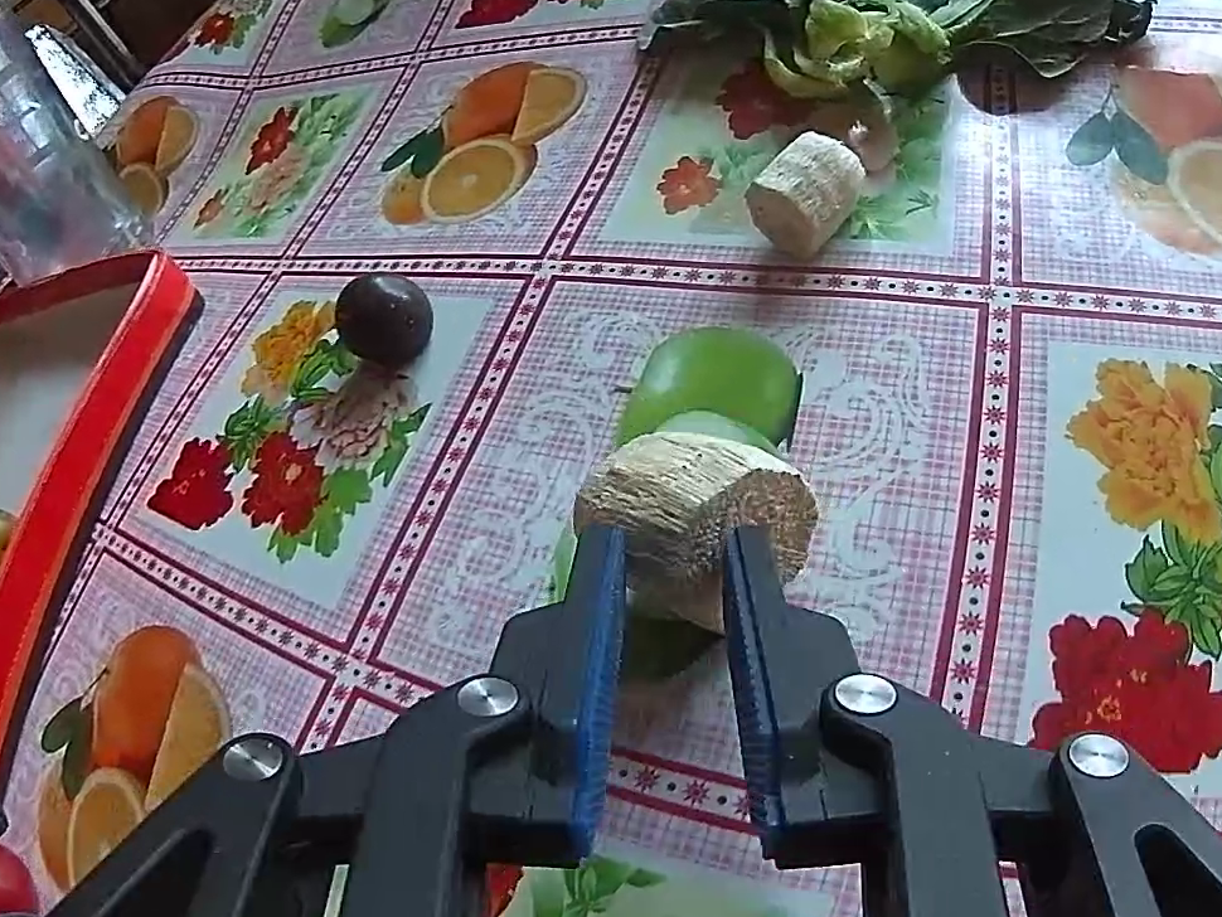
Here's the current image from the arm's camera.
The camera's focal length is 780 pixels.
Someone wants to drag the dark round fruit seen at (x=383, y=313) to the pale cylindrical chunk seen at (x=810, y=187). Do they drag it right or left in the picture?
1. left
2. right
2
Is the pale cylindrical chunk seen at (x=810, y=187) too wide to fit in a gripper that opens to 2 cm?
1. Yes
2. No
1
